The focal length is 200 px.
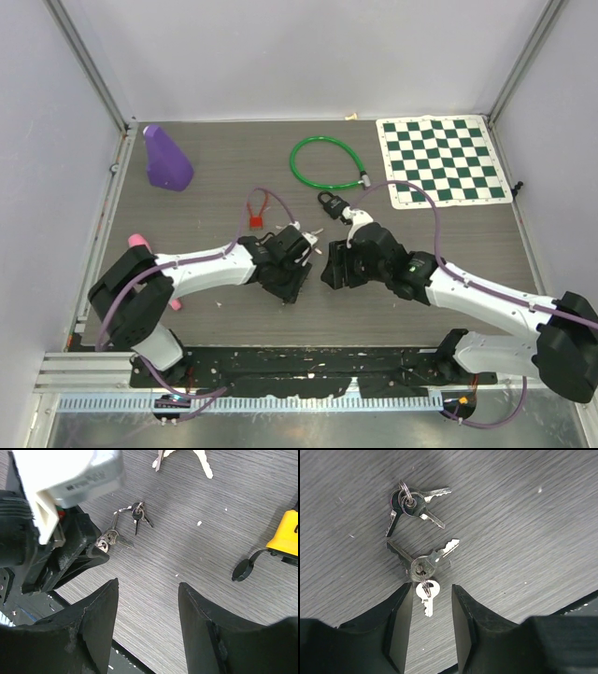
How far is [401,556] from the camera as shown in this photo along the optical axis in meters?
0.139

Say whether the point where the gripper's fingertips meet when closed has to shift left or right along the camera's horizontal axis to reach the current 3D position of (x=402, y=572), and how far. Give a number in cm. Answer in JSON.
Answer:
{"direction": "left", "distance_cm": 2.1}

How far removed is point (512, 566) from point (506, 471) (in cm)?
7.4

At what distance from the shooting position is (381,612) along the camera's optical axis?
8.6 centimetres

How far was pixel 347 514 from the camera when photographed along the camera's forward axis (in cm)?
11.8

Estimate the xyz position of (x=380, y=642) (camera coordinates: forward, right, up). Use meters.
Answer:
(0.062, -0.022, -0.025)

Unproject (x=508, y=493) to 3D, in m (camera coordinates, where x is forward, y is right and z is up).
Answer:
(0.134, 0.038, 0.045)

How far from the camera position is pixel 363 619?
7.7 cm

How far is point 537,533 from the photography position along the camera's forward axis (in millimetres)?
155

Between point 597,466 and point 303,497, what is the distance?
7.25 inches

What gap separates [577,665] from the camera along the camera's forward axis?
0.031 meters

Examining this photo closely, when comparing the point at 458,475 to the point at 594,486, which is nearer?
the point at 458,475

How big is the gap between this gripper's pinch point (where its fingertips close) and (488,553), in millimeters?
50

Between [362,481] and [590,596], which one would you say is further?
[590,596]

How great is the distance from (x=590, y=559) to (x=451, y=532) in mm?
129

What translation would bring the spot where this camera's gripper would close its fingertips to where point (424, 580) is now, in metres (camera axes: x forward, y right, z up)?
(0.006, -0.005, 0.005)

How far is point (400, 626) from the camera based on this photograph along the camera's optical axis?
9.7 cm

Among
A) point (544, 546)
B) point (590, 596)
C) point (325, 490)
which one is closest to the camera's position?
point (325, 490)

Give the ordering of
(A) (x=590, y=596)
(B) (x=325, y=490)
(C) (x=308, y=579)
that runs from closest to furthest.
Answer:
(B) (x=325, y=490) → (C) (x=308, y=579) → (A) (x=590, y=596)

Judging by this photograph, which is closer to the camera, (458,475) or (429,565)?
(458,475)

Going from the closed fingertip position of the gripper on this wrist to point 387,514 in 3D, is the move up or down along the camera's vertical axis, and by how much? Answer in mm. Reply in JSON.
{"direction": "up", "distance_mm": 48}

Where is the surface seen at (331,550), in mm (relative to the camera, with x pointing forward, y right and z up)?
(127, -78, 8)

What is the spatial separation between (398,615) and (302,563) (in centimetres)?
8.5

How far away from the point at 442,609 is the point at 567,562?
11.4cm

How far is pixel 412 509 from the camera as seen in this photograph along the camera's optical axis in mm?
121

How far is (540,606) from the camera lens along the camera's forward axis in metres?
0.200

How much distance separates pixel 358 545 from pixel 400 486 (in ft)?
0.157
